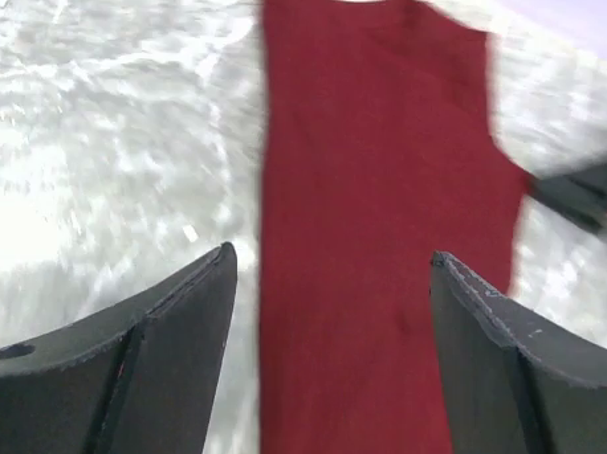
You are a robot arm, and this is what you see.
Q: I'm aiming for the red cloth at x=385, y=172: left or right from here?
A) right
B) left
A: A
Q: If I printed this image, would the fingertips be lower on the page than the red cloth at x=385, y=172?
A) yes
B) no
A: A
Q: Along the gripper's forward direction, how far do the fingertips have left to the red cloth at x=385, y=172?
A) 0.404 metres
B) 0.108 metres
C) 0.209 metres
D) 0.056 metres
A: C
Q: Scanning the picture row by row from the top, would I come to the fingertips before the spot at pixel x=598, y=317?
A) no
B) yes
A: B
